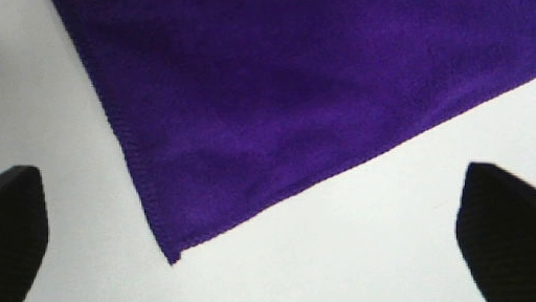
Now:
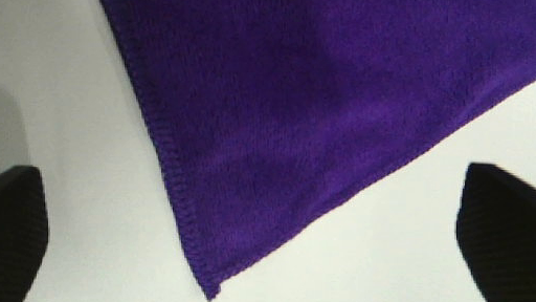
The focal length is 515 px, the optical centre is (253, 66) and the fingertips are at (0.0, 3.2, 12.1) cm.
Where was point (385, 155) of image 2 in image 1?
[340, 153]
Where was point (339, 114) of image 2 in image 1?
[289, 117]
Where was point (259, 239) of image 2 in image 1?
[215, 218]
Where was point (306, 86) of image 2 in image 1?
[252, 93]
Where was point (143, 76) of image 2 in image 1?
[103, 84]
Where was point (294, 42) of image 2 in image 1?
[241, 56]
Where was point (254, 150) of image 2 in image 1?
[207, 145]
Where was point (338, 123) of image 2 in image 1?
[289, 124]
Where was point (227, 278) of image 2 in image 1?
[187, 248]
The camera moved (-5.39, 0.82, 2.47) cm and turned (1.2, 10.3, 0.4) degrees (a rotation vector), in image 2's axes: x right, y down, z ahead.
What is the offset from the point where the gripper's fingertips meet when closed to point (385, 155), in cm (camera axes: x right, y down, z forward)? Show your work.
In image 1: (340, 153)
Lens distortion: small
Corrected for the turn = (340, 153) rotated by (-1.2, -10.3, -0.4) degrees = (247, 163)
Disparity in x = 247 − 385 = -138 px
Pixels from centre = 247 − 253 = -6 px
Depth = (focal length × move right − pixels from centre × move ahead) ÷ disparity = (515 × (-5.39) − (-6) × 2.47) ÷ (-138) = (-2775.85 − (-14.82)) ÷ (-138) = -2761.03 ÷ (-138) = 20.0 cm
Right of the camera = (x − centre x) × depth ÷ focal length = (385 − 253) × 20.0 ÷ 515 = 5.1 cm
Down from the camera = (y − centre y) × depth ÷ focal length = (155 − 66) × 20.0 ÷ 515 = 3.5 cm
Offset = (right, down, depth) − fingertips = (5.1, 3.5, 20.0) − (0.0, 3.2, 12.1) = (5.1, 0.3, 7.9) cm
Between the fingers? no
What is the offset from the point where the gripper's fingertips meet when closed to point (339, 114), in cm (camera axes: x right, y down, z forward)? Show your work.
In image 1: (289, 117)
Lens distortion: small
Corrected for the turn = (289, 117) rotated by (-1.2, -10.3, -0.4) degrees = (197, 128)
Disparity in x = 197 − 339 = -142 px
Pixels from centre = 197 − 253 = -56 px
Depth = (focal length × move right − pixels from centre × move ahead) ÷ disparity = (515 × (-5.39) − (-56) × 2.47) ÷ (-142) = (-2775.85 − (-138.32)) ÷ (-142) = -2637.53 ÷ (-142) = 18.6 cm
Right of the camera = (x − centre x) × depth ÷ focal length = (339 − 253) × 18.6 ÷ 515 = 3.1 cm
Down from the camera = (y − centre y) × depth ÷ focal length = (114 − 66) × 18.6 ÷ 515 = 1.7 cm
Offset = (right, down, depth) − fingertips = (3.1, 1.7, 18.6) − (0.0, 3.2, 12.1) = (3.1, -1.5, 6.5) cm
Between the fingers? no
